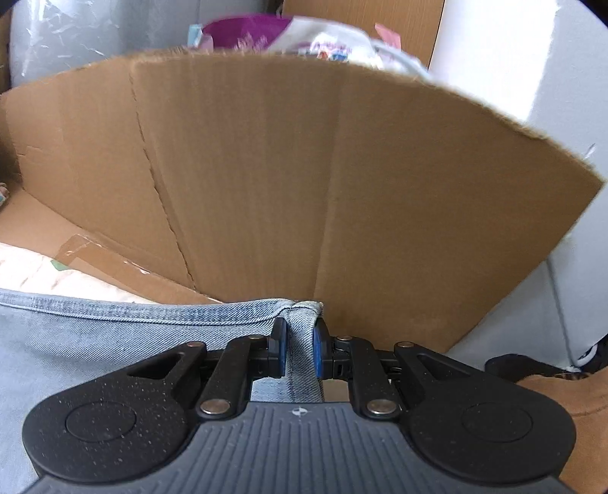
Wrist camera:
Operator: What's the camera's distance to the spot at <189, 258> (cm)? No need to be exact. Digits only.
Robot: 22
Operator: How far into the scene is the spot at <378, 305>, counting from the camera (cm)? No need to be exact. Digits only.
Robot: 17
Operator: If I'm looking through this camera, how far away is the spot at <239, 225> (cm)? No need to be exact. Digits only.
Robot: 16
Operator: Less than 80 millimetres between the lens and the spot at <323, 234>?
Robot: No.
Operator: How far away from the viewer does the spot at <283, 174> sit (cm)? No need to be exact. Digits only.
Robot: 12
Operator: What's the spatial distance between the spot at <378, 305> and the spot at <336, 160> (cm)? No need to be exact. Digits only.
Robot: 10
